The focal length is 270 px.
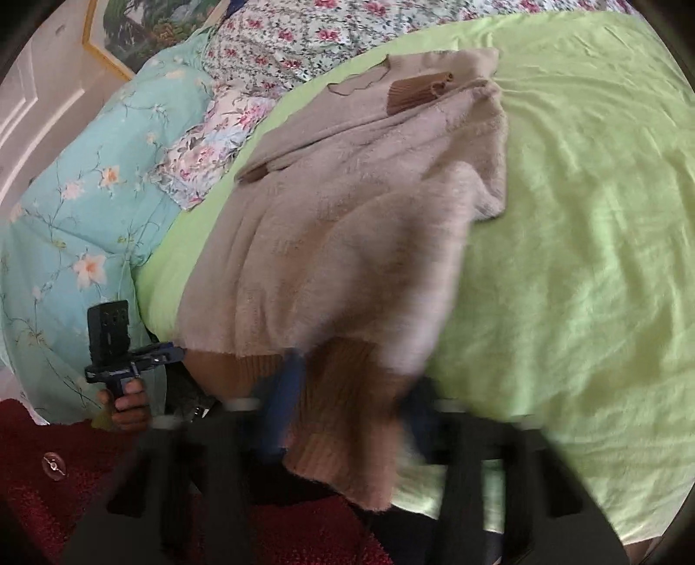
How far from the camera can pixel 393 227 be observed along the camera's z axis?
0.103 metres

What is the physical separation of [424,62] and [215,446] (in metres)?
0.490

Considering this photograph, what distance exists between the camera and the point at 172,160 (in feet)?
2.020

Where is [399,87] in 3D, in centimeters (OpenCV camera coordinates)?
(6.7, -23.9, 25.0)

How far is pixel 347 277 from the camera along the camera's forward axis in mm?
126

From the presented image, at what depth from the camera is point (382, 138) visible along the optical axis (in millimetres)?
226

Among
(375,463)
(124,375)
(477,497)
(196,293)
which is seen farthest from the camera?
(196,293)

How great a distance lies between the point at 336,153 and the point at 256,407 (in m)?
0.270

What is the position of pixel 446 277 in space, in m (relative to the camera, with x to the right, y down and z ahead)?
(0.036, -0.003, 0.091)

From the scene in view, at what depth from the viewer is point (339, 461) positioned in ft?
0.327

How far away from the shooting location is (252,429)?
7.8 centimetres

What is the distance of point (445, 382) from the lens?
0.097 metres

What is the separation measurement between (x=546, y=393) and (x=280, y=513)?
10.06 inches

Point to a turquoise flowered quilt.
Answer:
[78,226]

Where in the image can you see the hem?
(342,412)

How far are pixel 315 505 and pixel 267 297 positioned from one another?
21.1 centimetres

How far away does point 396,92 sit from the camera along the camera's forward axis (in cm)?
25.1

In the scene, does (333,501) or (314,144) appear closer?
(333,501)
